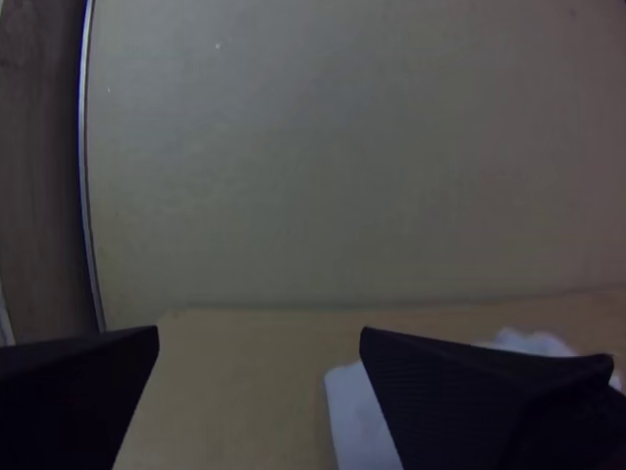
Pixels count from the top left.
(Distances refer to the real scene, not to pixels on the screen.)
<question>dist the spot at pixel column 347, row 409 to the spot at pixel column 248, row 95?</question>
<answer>485 mm</answer>
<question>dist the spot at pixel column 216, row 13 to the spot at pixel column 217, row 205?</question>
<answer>357 mm</answer>
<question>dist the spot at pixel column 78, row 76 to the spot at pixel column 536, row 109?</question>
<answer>912 mm</answer>
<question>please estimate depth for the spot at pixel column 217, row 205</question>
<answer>560 mm</answer>
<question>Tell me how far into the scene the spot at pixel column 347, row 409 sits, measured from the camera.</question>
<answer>289 mm</answer>
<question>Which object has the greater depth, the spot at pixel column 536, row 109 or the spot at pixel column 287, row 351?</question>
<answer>the spot at pixel column 536, row 109</answer>
